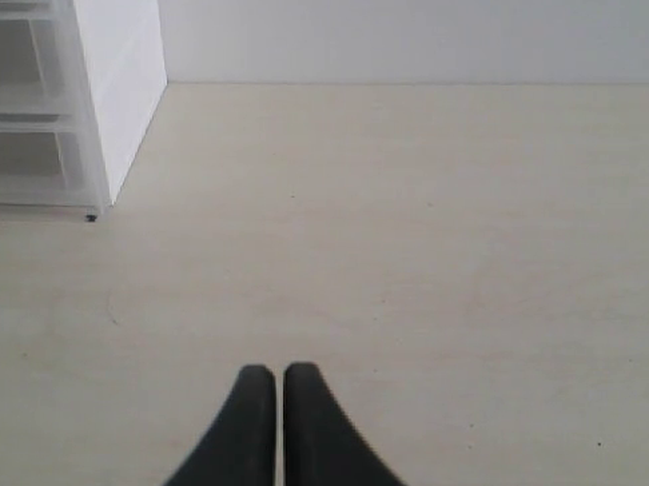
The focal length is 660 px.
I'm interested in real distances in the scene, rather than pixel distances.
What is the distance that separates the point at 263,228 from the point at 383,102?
23.7 cm

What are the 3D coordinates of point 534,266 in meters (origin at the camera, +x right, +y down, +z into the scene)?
(0.134, 0.015, 0.433)

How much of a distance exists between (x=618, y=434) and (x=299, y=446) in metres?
0.29

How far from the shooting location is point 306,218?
47.1cm

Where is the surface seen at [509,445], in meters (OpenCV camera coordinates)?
(0.087, 0.096, 0.321)

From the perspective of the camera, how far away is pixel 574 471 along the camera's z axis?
1.020ft

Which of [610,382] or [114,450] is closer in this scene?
[114,450]

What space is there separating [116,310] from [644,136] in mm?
464

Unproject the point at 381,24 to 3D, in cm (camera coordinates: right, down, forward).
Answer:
(5.4, -20.8, 63.0)

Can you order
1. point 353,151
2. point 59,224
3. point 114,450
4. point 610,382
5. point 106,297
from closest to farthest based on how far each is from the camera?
point 114,450 < point 610,382 < point 106,297 < point 59,224 < point 353,151

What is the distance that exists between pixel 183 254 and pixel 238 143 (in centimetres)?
15.9

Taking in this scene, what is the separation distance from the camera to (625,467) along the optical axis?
1.028 feet

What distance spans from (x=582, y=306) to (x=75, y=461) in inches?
11.56

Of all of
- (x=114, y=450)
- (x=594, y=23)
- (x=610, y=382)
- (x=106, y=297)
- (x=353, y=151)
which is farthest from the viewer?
(x=594, y=23)

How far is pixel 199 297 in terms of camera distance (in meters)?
0.40

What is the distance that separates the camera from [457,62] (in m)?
0.65

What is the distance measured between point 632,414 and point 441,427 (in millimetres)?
96

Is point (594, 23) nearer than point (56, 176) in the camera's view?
No

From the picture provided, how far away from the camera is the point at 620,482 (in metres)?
0.31

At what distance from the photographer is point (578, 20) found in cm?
63.0

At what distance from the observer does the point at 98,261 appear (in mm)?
424

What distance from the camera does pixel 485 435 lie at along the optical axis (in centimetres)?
32.4
